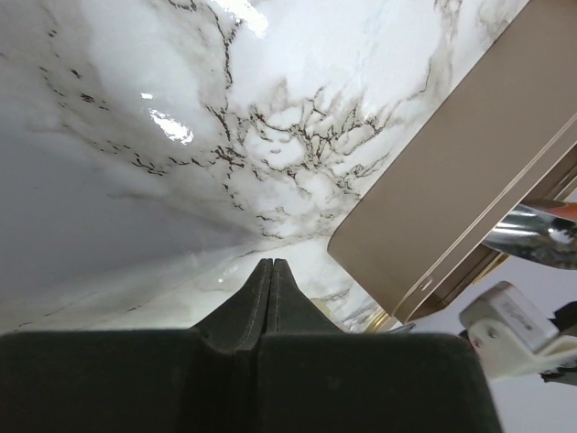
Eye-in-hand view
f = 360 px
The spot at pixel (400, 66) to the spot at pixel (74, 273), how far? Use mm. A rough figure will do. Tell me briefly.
My estimate is 137 millimeters.
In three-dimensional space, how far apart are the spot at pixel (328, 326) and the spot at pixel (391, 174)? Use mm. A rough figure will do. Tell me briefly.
Roughly 132 millimeters in a straight line.
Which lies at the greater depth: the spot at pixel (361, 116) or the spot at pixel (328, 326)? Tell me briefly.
Probably the spot at pixel (361, 116).
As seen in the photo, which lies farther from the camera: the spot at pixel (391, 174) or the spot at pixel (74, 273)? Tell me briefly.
The spot at pixel (391, 174) sits farther back.
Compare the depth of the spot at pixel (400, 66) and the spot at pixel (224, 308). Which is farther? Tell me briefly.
The spot at pixel (400, 66) sits farther back.
